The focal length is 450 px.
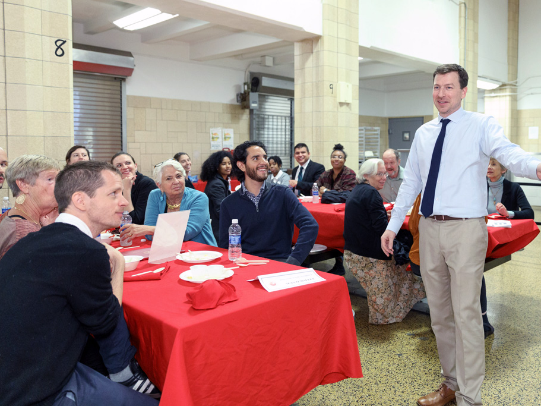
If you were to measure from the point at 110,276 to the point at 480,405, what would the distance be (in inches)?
74.8

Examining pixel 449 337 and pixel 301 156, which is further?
pixel 301 156

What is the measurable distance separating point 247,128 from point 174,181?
7.81 meters

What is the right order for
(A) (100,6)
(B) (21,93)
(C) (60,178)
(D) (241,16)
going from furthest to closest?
(A) (100,6) > (D) (241,16) > (B) (21,93) > (C) (60,178)

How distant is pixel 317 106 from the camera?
24.5 ft

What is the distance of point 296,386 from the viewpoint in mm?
1872

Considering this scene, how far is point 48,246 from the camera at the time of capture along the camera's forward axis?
1.37 meters

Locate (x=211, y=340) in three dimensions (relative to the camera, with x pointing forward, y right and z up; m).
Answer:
(1.56, -0.20, -0.48)

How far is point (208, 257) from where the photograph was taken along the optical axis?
2489mm

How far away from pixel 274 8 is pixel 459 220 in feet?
16.8

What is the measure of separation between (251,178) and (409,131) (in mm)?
12869

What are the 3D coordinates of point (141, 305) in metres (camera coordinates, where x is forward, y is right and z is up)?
(1.74, -0.50, -0.40)

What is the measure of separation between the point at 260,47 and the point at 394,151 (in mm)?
4760

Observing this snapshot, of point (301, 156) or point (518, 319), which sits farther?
point (301, 156)

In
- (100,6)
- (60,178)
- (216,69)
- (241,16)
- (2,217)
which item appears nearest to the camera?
(60,178)

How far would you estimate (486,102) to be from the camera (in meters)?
12.2

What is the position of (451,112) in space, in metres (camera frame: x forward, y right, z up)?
(2.35, 0.95, 0.47)

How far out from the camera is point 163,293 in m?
1.89

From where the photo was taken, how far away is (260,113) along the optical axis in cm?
1104

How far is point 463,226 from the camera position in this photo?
2.23 metres

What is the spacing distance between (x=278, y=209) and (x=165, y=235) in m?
0.86

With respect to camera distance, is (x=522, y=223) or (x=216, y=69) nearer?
(x=522, y=223)

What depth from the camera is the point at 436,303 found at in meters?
2.41
